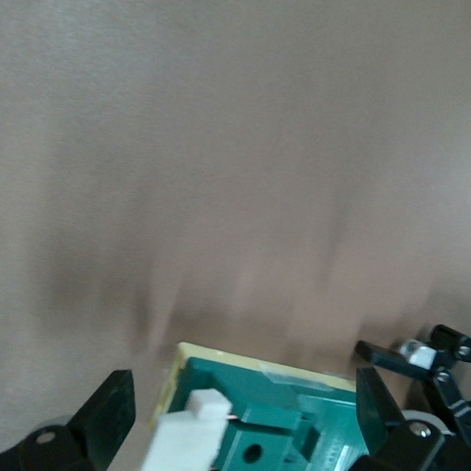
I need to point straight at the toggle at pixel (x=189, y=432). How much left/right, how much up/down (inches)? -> left by 0.7 in and down by 0.3 in
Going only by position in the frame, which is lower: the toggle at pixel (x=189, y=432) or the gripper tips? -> the toggle at pixel (x=189, y=432)
